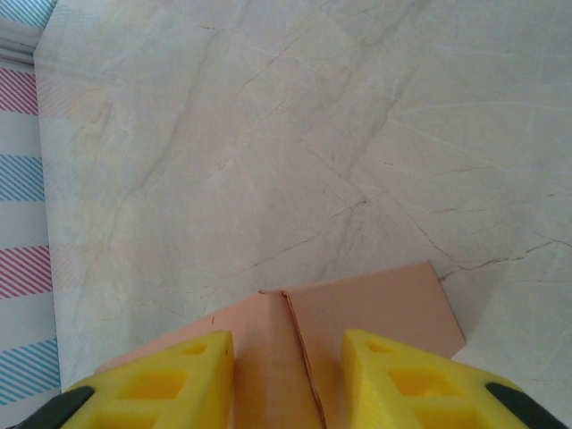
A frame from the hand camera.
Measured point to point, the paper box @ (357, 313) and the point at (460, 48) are 12.5 centimetres apart.
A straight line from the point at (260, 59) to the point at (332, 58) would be 6.1 centimetres long.
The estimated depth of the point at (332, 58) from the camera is 19.9 centimetres.
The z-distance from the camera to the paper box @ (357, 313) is 11.2 centimetres.
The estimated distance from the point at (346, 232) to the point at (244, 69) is 14.1 centimetres.
